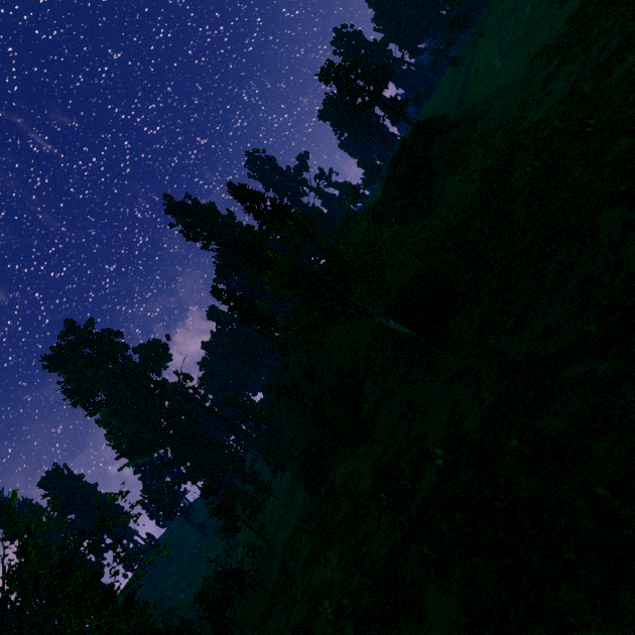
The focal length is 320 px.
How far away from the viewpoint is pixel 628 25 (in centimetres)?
1635

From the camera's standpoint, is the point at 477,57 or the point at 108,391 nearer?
the point at 477,57

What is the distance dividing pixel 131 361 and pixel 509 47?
8725cm

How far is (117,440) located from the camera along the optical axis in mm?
75325

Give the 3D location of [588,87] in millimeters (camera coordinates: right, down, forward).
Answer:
(13407, -11420, 16060)

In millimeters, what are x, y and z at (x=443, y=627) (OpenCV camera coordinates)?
(2653, 6538, 6824)

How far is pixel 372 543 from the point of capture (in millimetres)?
12365

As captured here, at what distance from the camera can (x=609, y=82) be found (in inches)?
567

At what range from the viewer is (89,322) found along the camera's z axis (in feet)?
256

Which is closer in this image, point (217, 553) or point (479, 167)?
point (479, 167)

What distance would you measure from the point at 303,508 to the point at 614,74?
38798 millimetres

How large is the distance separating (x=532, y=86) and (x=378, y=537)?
101 ft

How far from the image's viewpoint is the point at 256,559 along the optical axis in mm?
54940

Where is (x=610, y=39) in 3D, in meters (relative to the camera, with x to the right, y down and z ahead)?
(15.47, -14.69, 17.13)

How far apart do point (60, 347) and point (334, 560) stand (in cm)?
8614

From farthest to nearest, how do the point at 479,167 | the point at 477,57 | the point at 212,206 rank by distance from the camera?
the point at 212,206 → the point at 477,57 → the point at 479,167

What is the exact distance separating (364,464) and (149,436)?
75.8m

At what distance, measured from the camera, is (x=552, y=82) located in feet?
69.5

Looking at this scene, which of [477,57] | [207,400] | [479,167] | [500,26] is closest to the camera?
[479,167]

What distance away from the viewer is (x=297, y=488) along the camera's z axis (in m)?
43.0

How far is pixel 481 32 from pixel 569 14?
41755mm

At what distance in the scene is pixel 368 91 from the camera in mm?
54964

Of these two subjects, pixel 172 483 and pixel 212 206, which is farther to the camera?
pixel 172 483
